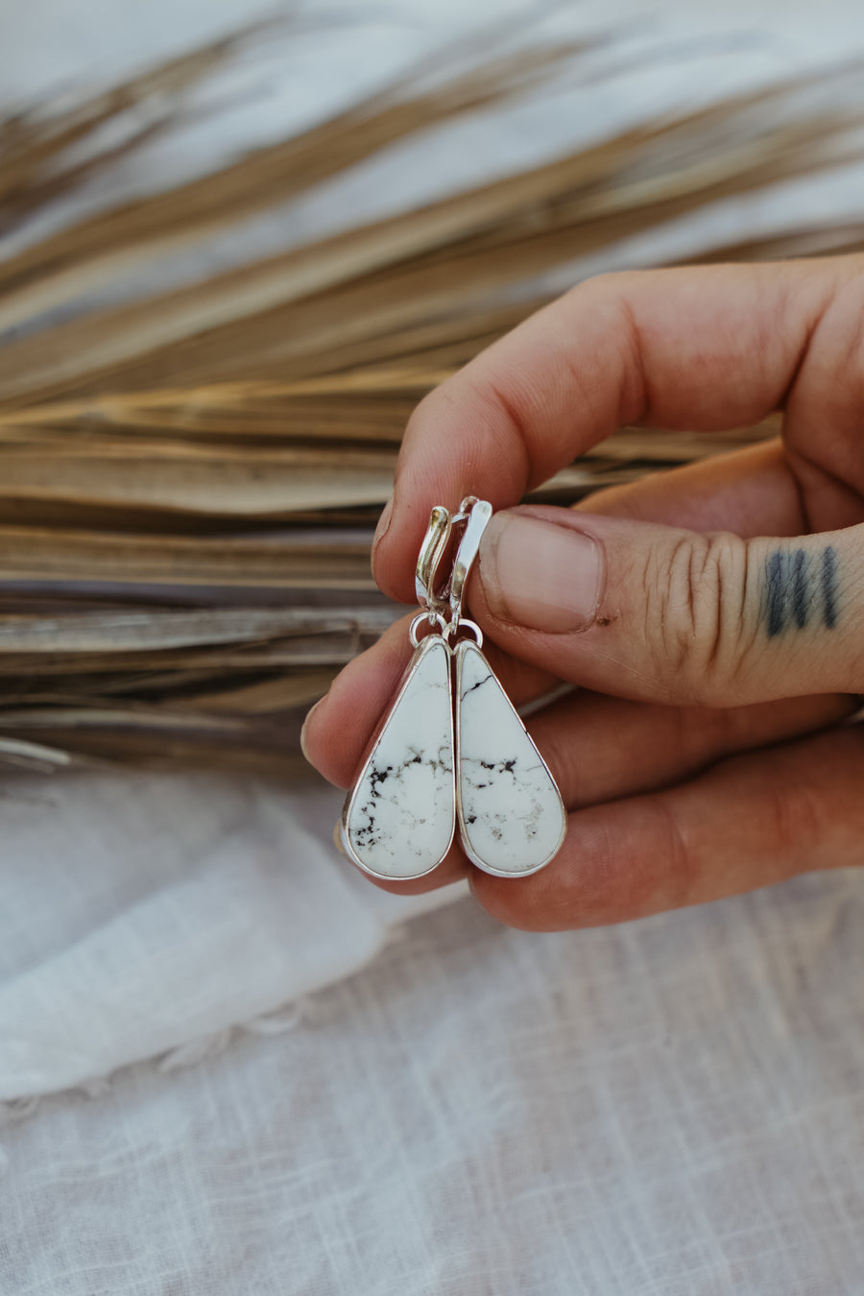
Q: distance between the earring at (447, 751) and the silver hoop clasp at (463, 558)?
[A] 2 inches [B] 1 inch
[B] 1 inch
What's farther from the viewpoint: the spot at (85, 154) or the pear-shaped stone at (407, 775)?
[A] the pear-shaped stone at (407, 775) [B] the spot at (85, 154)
[B] the spot at (85, 154)
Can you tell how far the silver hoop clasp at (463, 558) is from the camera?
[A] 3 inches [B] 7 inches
[B] 7 inches
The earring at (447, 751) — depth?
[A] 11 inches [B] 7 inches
[B] 7 inches
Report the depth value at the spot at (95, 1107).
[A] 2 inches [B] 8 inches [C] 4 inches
[B] 8 inches
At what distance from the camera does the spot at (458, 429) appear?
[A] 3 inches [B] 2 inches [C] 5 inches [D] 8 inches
[D] 8 inches
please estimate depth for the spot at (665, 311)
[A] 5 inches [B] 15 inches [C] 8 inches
[C] 8 inches
